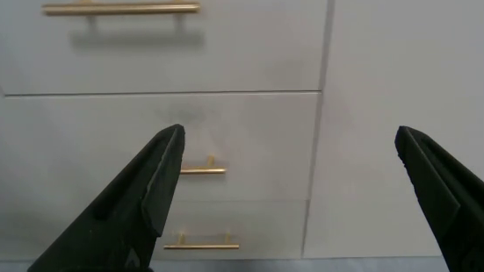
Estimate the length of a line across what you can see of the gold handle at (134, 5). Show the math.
Real size ≈ 14.3 cm
Edge pixels: (42, 8), (198, 4)
Size in pixels = √((198 − 42)² + (8 − 4)²) = 156 px
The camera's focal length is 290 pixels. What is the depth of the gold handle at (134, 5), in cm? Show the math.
Distance from the camera = focal length × real size / size in pixels = 290 × 14.3 / 156 = 26.6 cm
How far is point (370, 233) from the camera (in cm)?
61.7
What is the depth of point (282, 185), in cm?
48.7
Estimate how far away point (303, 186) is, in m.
0.490
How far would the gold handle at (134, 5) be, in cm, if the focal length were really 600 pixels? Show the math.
Distance from the camera = focal length × real size / size in pixels = 600 × 14.3 / 156 = 55.0 cm
